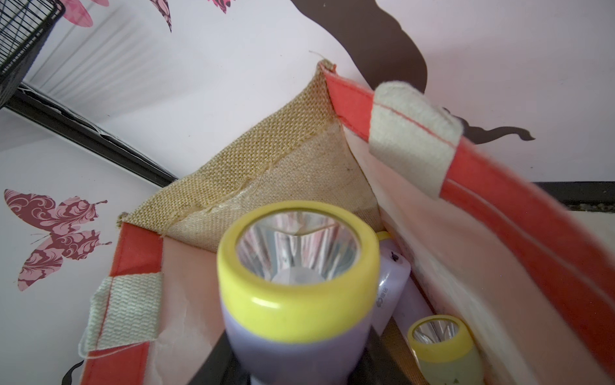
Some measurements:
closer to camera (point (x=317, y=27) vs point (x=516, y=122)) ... Point (x=317, y=27)
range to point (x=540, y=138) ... 9.1 inches
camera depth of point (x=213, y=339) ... 6.6 inches
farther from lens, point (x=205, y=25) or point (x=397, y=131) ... Point (x=205, y=25)
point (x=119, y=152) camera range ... 19.3 inches
